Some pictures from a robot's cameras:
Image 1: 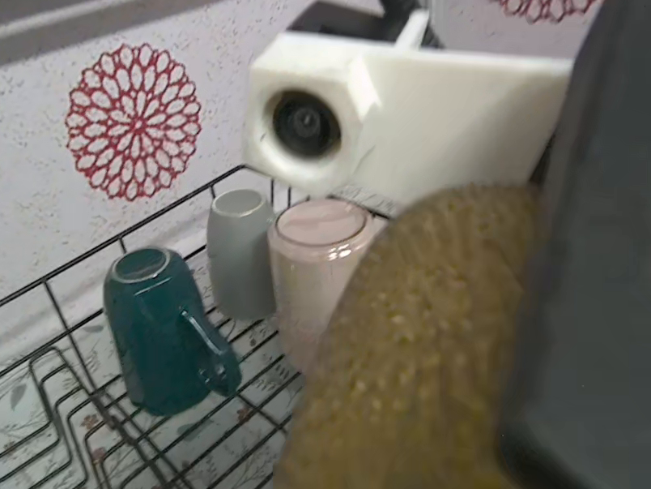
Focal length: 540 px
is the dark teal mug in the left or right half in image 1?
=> left
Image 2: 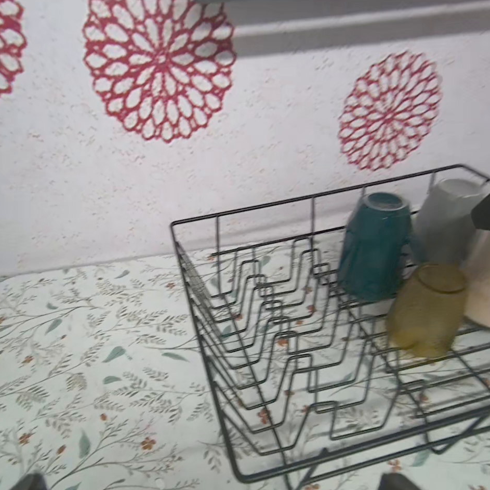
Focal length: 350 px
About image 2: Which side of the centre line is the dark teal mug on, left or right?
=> right
